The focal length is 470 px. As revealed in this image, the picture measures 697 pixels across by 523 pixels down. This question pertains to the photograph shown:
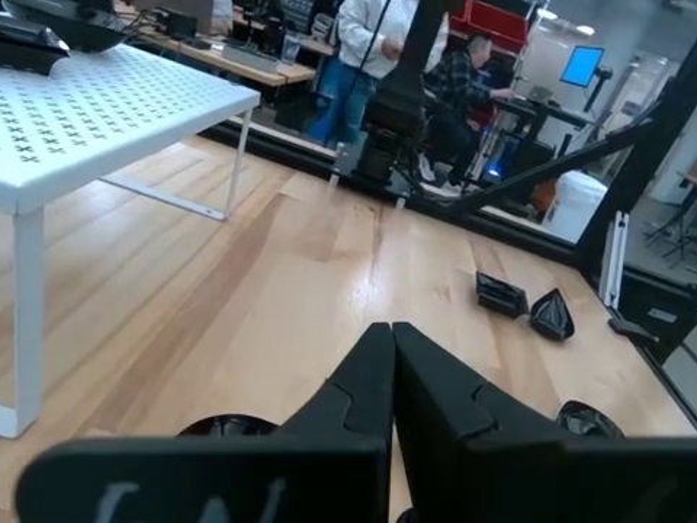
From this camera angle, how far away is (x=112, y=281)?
367 mm

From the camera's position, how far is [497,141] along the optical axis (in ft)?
12.06

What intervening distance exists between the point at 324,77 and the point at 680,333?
286.7 cm

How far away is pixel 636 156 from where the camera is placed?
696mm

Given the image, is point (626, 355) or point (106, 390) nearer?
point (106, 390)

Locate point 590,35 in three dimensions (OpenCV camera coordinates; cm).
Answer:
(197.0, -184.0, 380.7)

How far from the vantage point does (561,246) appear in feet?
2.60

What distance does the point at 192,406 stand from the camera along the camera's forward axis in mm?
287

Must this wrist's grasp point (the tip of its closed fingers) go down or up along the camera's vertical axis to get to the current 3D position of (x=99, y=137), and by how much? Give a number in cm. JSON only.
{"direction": "up", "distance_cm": 8.3}

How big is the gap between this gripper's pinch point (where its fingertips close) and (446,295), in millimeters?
436

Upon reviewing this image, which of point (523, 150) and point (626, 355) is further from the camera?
point (523, 150)

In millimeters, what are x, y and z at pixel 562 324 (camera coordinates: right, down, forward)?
(242, 72, 527)

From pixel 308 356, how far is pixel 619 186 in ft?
1.98

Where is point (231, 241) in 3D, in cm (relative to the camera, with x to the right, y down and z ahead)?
(-11.9, -2.0, 48.1)

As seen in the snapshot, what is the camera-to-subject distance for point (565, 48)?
3756 mm

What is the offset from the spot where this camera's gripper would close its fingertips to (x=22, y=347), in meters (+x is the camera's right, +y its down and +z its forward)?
(-0.162, 0.020, 0.108)

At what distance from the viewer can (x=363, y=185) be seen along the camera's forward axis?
747 mm

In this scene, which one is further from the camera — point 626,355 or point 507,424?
point 626,355

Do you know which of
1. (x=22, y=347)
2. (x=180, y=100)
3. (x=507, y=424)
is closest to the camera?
(x=507, y=424)

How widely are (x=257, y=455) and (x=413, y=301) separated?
0.47 metres

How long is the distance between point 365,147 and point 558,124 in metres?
3.57

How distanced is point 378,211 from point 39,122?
513 mm

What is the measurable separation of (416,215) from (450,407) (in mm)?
693

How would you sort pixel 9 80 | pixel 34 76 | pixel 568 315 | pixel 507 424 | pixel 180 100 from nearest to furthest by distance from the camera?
pixel 507 424 < pixel 9 80 < pixel 34 76 < pixel 180 100 < pixel 568 315

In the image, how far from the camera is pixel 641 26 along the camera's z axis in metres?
3.79

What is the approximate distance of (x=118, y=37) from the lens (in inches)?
14.39

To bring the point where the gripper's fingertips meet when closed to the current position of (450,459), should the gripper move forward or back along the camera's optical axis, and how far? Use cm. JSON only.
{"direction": "back", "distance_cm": 4.8}
